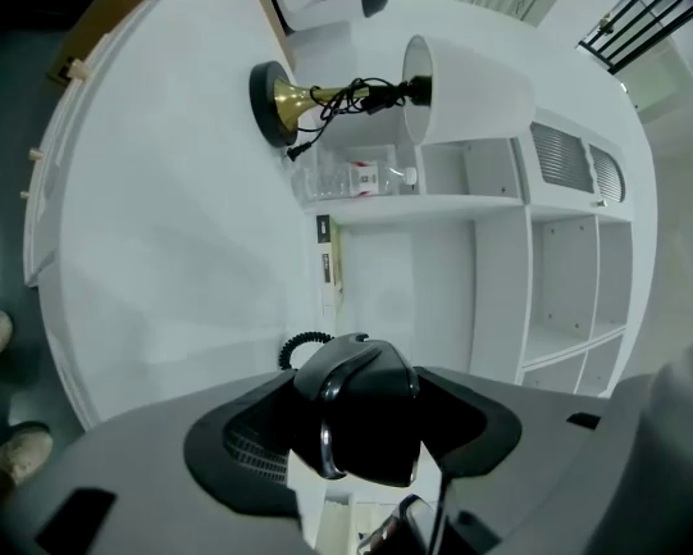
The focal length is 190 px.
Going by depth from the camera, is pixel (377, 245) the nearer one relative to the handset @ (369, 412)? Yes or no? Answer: No
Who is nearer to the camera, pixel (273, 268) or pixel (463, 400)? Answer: Pixel (463, 400)
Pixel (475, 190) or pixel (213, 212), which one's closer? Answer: Pixel (213, 212)
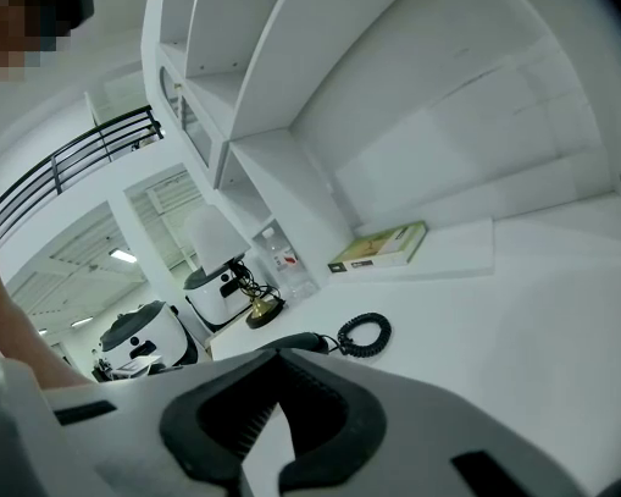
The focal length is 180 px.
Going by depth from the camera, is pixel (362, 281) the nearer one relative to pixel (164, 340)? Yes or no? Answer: Yes
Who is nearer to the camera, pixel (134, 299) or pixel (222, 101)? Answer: Pixel (222, 101)
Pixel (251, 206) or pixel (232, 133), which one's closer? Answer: Pixel (232, 133)
